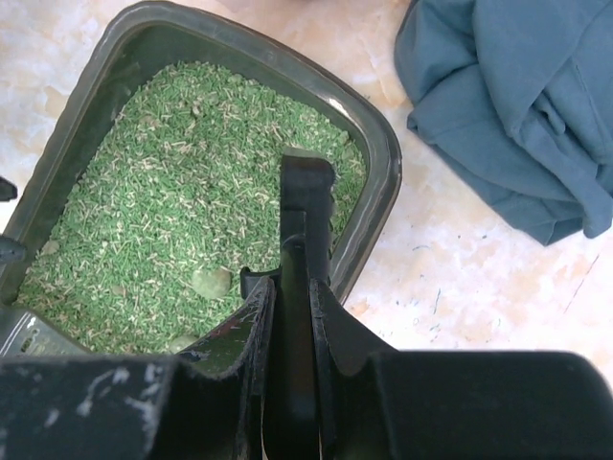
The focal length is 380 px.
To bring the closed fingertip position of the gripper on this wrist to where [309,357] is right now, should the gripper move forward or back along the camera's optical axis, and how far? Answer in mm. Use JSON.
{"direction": "back", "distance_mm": 54}

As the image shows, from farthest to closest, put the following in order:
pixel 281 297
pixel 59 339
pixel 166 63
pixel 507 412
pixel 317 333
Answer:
pixel 166 63 → pixel 59 339 → pixel 281 297 → pixel 317 333 → pixel 507 412

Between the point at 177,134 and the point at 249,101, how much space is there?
0.073 meters

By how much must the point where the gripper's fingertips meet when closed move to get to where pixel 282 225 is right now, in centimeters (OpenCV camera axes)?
(-0.8, -2.4, 2.8)

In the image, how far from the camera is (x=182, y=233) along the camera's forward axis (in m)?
0.331

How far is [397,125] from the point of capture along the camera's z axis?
1.187ft

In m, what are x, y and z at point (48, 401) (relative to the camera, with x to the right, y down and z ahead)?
(-0.022, 0.014, 0.031)

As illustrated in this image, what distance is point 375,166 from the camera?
25.0 cm

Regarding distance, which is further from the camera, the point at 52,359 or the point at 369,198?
the point at 369,198

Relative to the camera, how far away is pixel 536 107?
311 millimetres

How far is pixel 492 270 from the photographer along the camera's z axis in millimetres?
367

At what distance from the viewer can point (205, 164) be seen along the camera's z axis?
0.337m

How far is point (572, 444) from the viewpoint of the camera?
3.0cm

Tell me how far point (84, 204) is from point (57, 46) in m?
0.163

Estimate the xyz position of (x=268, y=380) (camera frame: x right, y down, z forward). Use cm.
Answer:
(-0.9, 3.6, 9.1)

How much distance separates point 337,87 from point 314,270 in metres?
0.132

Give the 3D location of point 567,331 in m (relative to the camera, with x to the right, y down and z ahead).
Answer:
(0.260, 0.098, 0.370)

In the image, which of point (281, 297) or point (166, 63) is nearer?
point (281, 297)

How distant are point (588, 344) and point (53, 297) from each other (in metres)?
0.512

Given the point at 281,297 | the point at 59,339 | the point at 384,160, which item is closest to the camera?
the point at 281,297

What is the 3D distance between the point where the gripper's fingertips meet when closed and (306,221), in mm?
40

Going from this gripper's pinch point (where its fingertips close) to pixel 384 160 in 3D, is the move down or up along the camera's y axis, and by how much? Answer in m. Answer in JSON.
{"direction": "up", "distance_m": 0.068}

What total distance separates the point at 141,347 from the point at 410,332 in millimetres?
254

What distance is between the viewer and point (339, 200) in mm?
359

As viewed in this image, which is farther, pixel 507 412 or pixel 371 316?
pixel 371 316

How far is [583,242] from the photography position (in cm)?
36.7

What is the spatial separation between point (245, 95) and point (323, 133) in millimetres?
81
